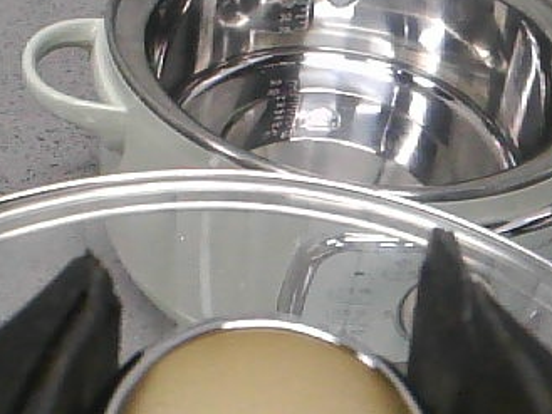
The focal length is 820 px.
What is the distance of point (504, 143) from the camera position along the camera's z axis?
1.428ft

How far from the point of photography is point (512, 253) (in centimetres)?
18.0

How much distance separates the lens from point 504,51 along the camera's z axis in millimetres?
432

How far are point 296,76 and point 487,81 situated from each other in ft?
0.359

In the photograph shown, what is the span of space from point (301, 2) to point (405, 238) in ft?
0.928

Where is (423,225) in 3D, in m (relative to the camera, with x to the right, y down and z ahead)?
(0.036, 0.004, 0.200)

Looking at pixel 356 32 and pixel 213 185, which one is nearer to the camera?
pixel 213 185

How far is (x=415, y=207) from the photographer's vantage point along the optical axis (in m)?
0.203

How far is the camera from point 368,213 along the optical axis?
203 millimetres

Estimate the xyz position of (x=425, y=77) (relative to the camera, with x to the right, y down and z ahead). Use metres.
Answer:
(0.086, -0.075, 0.470)

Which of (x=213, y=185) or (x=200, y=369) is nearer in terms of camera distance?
(x=200, y=369)

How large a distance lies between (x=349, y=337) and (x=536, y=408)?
0.030 m

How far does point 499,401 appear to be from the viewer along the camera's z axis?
0.094 meters

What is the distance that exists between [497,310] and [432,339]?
0.017 m

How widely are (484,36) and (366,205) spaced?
0.272 metres

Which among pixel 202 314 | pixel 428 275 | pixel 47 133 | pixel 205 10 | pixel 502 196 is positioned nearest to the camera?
pixel 428 275

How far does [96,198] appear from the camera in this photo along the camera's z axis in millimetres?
189

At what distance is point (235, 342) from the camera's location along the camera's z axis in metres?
0.108

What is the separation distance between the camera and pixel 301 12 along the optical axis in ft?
1.519

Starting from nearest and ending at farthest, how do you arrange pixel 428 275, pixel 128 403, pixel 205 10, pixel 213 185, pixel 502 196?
pixel 128 403, pixel 428 275, pixel 213 185, pixel 502 196, pixel 205 10

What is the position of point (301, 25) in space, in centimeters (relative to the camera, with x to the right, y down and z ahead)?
(1.4, -10.4, 46.7)

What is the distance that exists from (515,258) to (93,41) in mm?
259

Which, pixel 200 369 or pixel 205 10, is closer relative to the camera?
pixel 200 369
